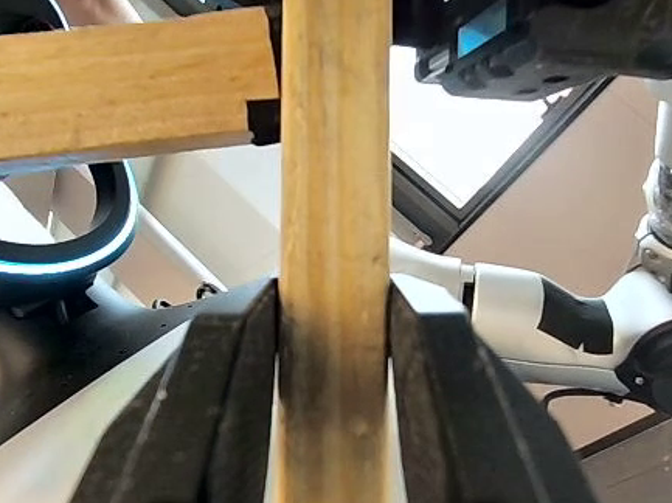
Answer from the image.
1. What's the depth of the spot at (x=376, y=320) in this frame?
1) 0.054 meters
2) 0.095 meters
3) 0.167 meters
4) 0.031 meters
2
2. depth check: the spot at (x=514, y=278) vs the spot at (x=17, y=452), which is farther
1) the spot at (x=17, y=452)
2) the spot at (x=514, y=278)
2
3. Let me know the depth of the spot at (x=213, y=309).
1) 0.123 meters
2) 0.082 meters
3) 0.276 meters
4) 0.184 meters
2
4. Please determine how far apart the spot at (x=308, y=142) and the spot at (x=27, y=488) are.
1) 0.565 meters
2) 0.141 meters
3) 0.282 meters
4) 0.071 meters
2
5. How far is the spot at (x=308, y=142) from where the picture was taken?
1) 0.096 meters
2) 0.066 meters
1
